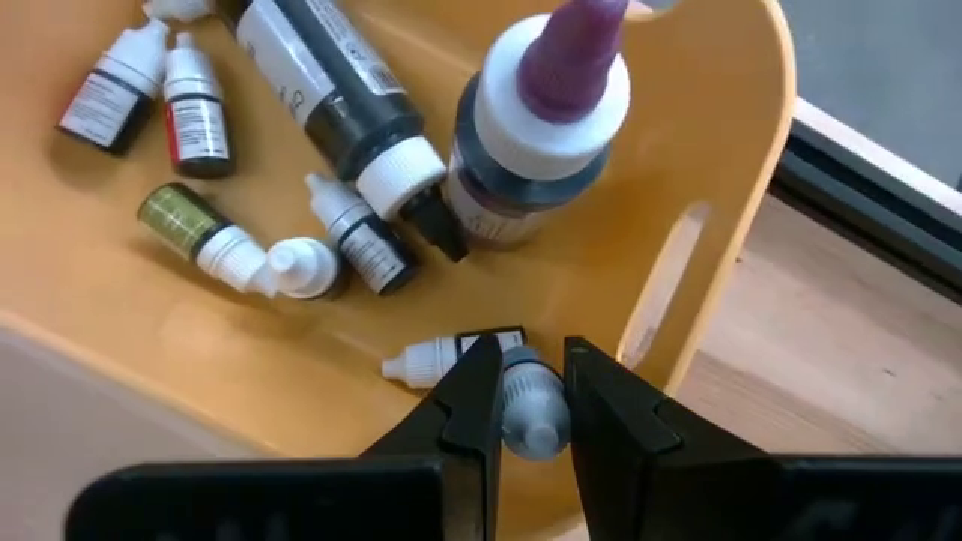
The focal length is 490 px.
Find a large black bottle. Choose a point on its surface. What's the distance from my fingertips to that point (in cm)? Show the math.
Where the fingertips would meet: pixel (536, 355), depth ~ 10.9 cm
Large black bottle: pixel (341, 95), depth ~ 14.4 cm
Ahead = object depth - fingertip depth = 14.4 - 10.9 = 3.5 cm
Right of the fingertips ~ -5.4 cm
Down from the fingertips ~ -7.1 cm
Distance = sqrt(ahead**2 + right**2 + down**2) = sqrt(3.5**2 + (-5.4)**2 + (-7.1)**2) = 9.6 cm
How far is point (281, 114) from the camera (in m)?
0.173
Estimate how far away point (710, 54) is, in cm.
12.5
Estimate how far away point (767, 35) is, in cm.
11.1
